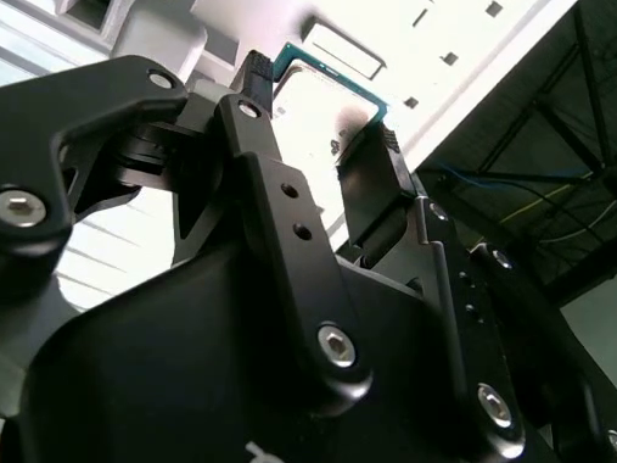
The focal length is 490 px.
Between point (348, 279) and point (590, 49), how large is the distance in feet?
4.550

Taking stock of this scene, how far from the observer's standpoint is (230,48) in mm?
298

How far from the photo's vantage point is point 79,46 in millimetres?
311

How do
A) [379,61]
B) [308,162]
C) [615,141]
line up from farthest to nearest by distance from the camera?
[615,141] > [379,61] > [308,162]

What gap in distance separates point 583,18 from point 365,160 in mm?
1284

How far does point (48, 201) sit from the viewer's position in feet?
0.214

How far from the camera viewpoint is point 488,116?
1306 mm

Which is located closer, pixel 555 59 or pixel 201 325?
pixel 201 325

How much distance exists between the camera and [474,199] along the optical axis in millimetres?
1469

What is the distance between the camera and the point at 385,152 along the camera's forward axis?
146 mm

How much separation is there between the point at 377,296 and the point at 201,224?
0.133ft

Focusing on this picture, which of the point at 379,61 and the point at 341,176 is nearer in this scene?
the point at 341,176

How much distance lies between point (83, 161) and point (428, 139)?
0.323 metres

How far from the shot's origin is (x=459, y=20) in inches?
12.46

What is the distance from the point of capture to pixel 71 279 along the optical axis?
0.464 metres

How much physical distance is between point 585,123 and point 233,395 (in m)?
1.522

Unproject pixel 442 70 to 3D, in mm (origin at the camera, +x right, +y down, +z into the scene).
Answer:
(94, -114, 340)

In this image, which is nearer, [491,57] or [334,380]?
[334,380]

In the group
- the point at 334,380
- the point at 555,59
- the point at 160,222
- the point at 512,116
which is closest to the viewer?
the point at 334,380

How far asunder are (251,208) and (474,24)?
295mm

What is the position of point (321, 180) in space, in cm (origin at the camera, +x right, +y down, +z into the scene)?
(0.4, -1.7, 16.5)

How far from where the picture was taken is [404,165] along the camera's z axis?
5.70 inches

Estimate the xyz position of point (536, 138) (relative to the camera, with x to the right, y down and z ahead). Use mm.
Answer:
(624, -257, 1345)
